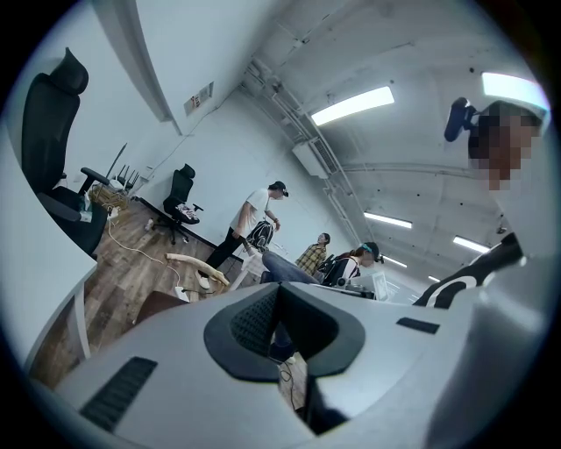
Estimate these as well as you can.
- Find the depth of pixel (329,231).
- ~4313 mm
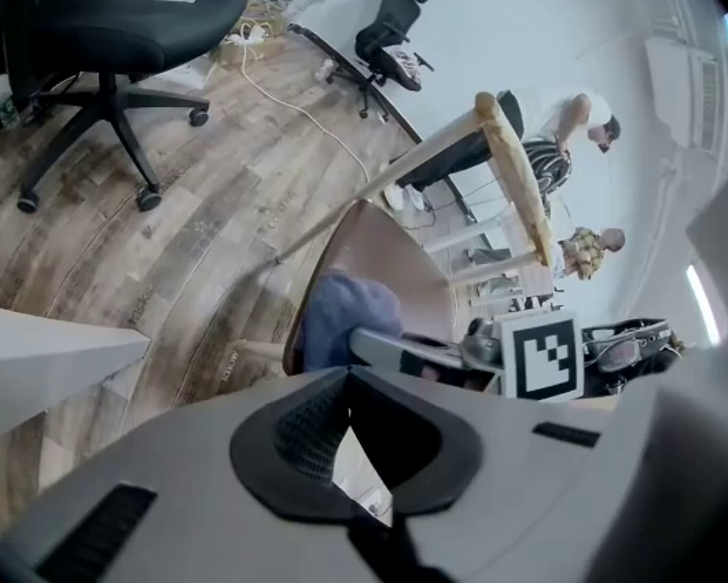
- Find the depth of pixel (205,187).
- ~500 mm
